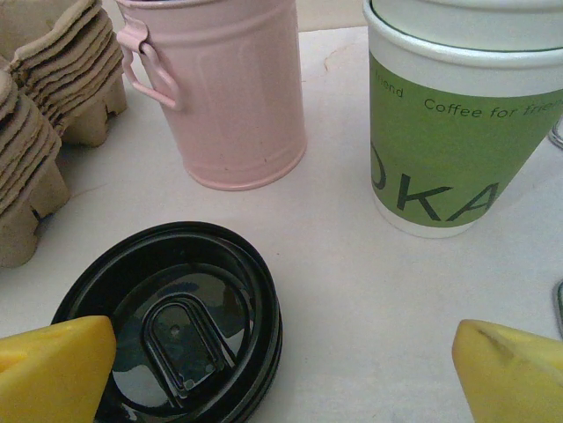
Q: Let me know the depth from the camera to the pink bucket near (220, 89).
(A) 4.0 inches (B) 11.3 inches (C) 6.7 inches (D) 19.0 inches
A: C
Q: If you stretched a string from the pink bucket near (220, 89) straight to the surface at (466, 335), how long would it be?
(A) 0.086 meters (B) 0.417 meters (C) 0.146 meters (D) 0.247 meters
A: C
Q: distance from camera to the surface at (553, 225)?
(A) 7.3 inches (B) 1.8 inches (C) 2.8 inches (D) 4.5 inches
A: A
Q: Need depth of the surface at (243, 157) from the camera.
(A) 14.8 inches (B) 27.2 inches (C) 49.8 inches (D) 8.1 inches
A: D
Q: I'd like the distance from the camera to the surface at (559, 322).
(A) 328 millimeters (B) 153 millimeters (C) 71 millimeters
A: B
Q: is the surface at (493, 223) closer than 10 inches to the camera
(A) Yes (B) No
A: A
